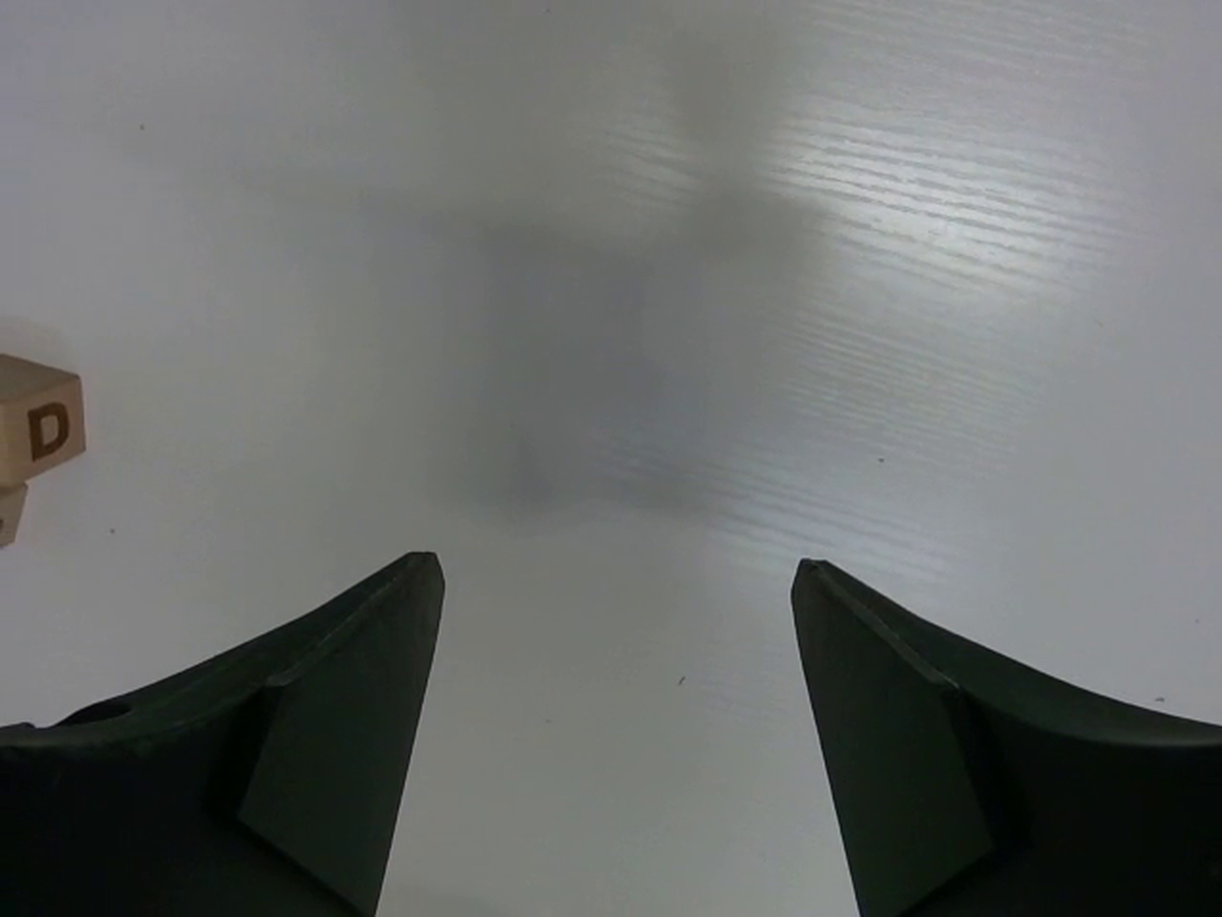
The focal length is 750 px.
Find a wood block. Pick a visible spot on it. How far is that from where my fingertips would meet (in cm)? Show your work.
Where the fingertips would meet: pixel (610, 577), depth: about 14.9 cm
Wood block: pixel (41, 396), depth: about 23.7 cm
Forward = object depth - fingertip depth = 23.7 - 14.9 = 8.8 cm
Right of the fingertips: about -18.4 cm
Down from the fingertips: about -4.4 cm
Distance = sqrt(forward^2 + right^2 + down^2) = sqrt(8.8^2 + (-18.4)^2 + (-4.4)^2) = 20.9 cm
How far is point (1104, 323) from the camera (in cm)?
20.2
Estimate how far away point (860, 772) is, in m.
0.11
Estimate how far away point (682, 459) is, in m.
0.23
